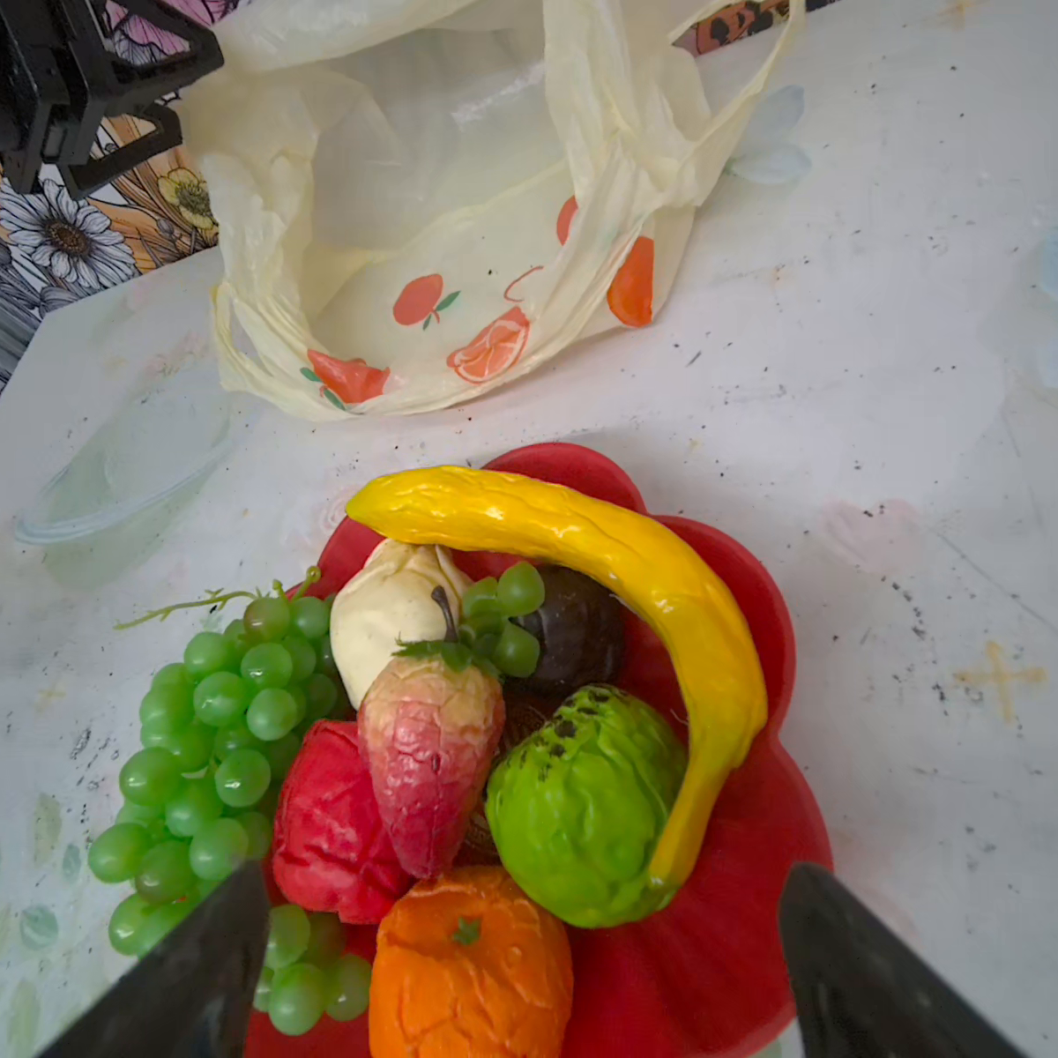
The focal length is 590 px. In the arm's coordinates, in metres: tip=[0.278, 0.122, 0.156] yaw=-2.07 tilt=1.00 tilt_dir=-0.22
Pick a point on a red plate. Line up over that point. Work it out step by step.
Red plate: pixel (680, 989)
Spot straight below the gripper: (651, 894)
Error right in the image ≈ 0.001 m
Error up in the image ≈ -0.025 m
Image right, in the arm's axes = (cos(yaw), sin(yaw)) = (cos(-2.07), sin(-2.07)) = (-0.479, -0.878)
Image up, in the arm's axes = (-sin(yaw), cos(yaw)) = (0.878, -0.479)
Move = error right × image right + error up × image up = 0.001 × (-0.479, -0.878) + (-0.025) × (0.878, -0.479) = (-0.022, 0.011) m
New position = tip + move = (0.278, 0.122) + (-0.022, 0.011) = (0.256, 0.133) m
Length of the move = √((-0.022)² + 0.011²) = 0.025 m
Lined up to begin with (within 0.02 m)? 0.025 ≥ 0.02, so no
